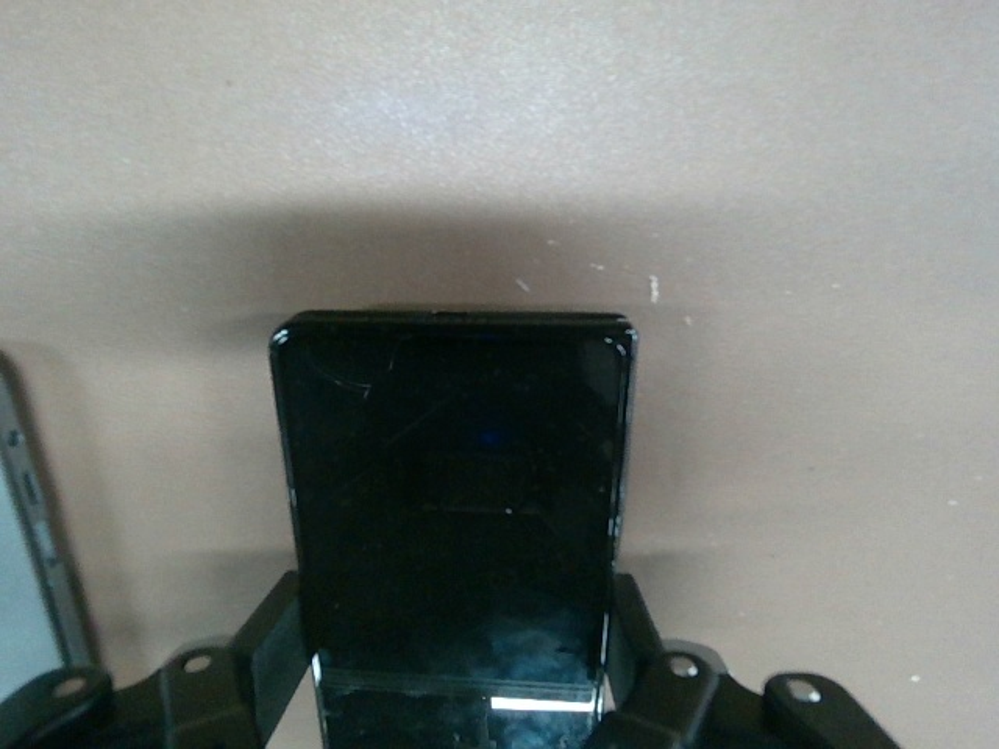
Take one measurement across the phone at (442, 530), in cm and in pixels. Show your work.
Physical size ≈ 7.0 cm
Edge pixels: (295, 530), (618, 530)
Size in pixels = 618 − 295 = 323 px
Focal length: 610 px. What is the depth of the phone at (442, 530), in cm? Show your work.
Depth = focal length × physical size / size in pixels = 610 × 7.0 / 323 = 13.2 cm
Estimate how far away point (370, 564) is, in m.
0.133
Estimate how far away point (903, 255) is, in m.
0.133
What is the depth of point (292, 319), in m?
0.119
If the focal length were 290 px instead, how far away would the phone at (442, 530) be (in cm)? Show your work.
Depth = focal length × physical size / size in pixels = 290 × 7.0 / 323 = 6.3 cm
